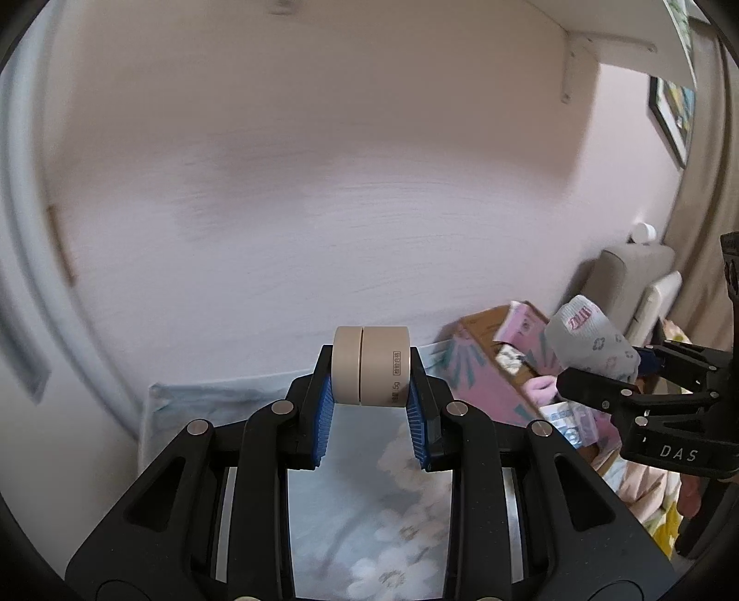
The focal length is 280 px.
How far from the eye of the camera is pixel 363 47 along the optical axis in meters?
0.19

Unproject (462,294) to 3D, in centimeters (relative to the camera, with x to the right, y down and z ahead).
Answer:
(13.5, 1.1, 40.3)

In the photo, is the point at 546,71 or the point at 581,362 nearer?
the point at 581,362

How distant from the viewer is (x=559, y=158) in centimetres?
32.7

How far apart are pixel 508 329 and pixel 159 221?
0.55 m

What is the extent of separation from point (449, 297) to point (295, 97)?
1.046ft

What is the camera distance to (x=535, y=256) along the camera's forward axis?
42.3 centimetres

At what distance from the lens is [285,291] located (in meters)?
0.30

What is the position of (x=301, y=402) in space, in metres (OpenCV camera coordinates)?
(-0.022, 0.037, 0.084)

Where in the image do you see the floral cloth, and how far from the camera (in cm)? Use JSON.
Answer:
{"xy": [370, 486], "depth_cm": 28.4}

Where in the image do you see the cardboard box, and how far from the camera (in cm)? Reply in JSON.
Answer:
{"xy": [481, 370], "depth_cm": 38.6}

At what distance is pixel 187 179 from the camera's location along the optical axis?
20.5 cm

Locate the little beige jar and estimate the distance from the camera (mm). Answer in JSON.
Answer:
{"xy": [372, 365], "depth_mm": 101}

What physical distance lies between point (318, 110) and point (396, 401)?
231 millimetres

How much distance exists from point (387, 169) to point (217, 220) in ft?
0.56

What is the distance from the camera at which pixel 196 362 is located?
0.31 metres

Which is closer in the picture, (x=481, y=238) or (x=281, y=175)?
(x=281, y=175)

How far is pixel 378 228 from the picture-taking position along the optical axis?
0.965 ft

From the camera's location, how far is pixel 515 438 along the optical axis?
6.6cm
